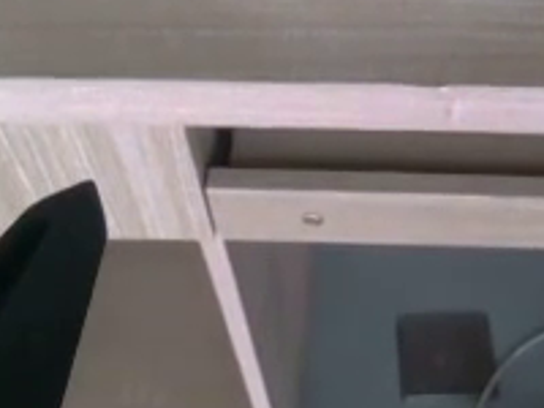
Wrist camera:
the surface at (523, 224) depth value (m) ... 0.489
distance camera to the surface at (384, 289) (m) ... 1.118
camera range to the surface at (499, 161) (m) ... 0.481
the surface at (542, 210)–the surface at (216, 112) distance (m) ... 0.192
